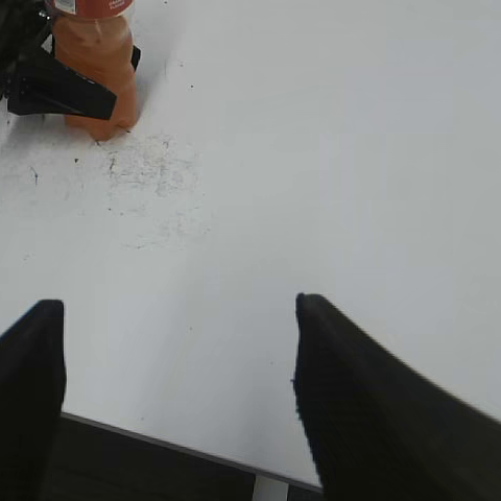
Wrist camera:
Operator: Tell me whether the bottle is left or right of the end effector.
Robot: Left
Operator: How far must the end effector move forward until its tips are level with the bottle in cm? A rough figure will do.
Robot: 24 cm
Operator: How far vertically does the bottle sit from the gripper's forward line, in the gripper's own frame in cm? A rough figure will do.
Robot: Up 6 cm
